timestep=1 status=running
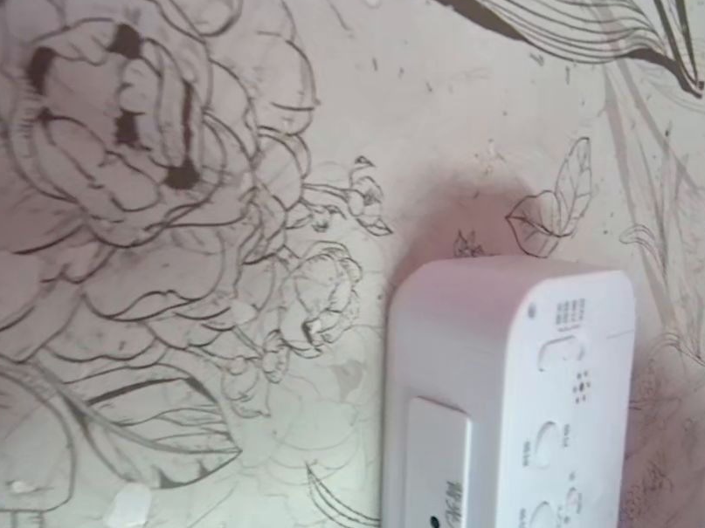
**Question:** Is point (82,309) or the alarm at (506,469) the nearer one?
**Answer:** point (82,309)

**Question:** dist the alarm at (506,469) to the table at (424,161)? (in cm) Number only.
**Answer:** 9.2

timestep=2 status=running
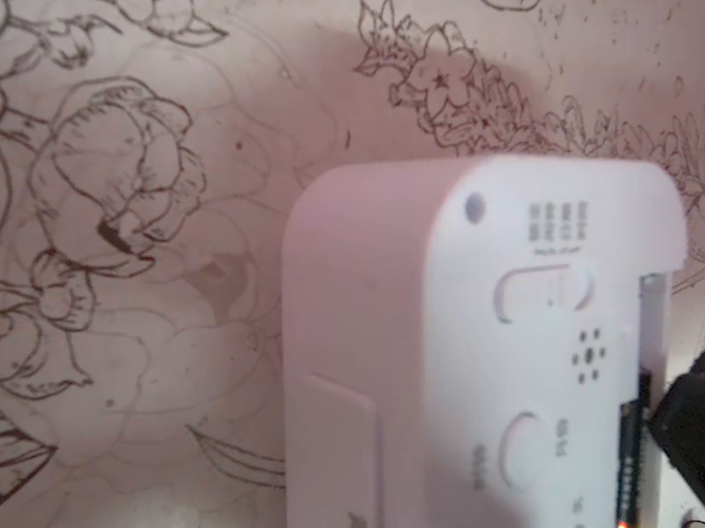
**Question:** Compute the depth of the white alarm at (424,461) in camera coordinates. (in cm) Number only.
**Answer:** 8.5

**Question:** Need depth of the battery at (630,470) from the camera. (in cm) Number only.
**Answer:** 12.3

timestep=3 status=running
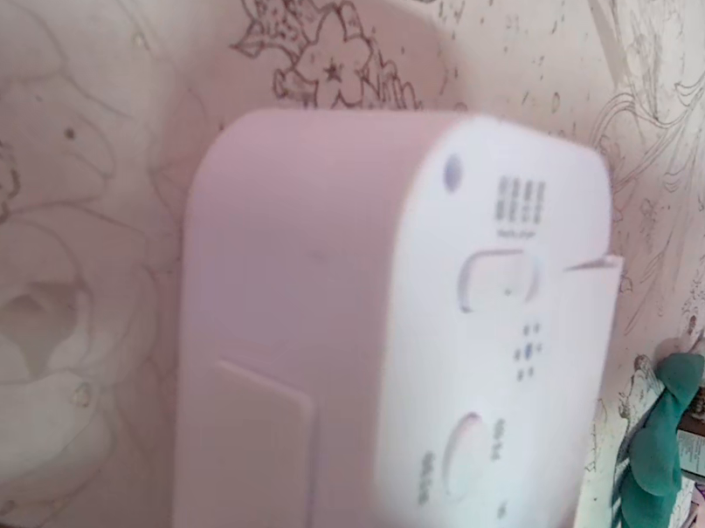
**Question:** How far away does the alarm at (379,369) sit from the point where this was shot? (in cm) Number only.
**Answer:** 6.9

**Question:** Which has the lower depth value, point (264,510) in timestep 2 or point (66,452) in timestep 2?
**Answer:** point (66,452) in timestep 2

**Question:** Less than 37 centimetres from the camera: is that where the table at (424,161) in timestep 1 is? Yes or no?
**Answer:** Yes

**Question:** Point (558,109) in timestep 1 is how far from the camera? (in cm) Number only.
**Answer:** 24.5

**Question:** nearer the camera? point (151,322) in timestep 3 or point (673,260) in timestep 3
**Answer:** point (151,322) in timestep 3

